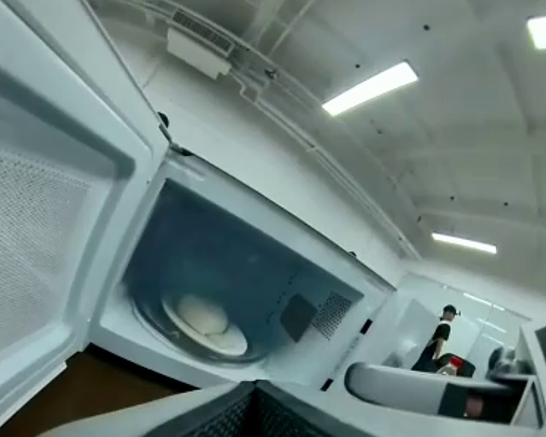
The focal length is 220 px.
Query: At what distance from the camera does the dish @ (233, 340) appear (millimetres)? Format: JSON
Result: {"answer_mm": 293}
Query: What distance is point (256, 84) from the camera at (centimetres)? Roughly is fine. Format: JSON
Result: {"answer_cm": 318}
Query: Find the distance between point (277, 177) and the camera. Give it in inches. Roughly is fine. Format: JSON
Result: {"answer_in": 148}
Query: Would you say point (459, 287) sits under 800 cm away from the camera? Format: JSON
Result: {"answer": true}
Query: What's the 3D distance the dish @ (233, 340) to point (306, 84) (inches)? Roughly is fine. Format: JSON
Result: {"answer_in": 140}
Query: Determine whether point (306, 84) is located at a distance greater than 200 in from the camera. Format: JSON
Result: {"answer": false}
